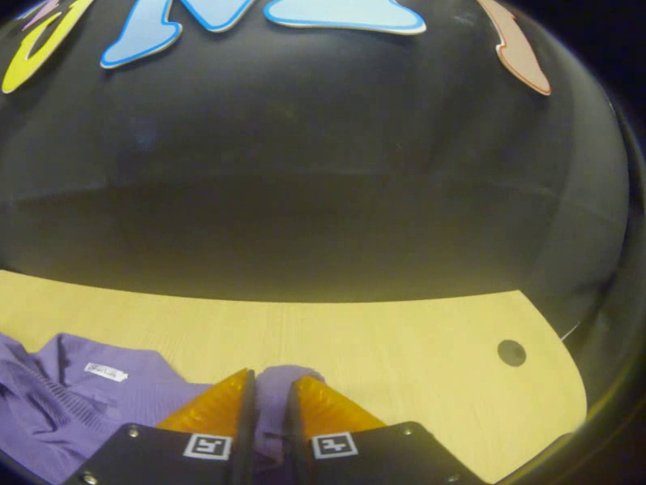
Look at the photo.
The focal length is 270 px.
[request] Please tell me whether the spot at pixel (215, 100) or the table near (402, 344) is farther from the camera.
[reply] The table near (402, 344), by depth.
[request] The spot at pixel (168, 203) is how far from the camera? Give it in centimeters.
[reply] Maybe 24.3 centimeters.
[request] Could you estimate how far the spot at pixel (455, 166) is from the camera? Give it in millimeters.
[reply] Somewhere near 250 millimeters.
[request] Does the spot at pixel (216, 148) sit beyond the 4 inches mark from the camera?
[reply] Yes
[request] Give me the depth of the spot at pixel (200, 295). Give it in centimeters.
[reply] It's about 30.4 centimeters away.
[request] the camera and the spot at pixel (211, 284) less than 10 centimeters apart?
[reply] No
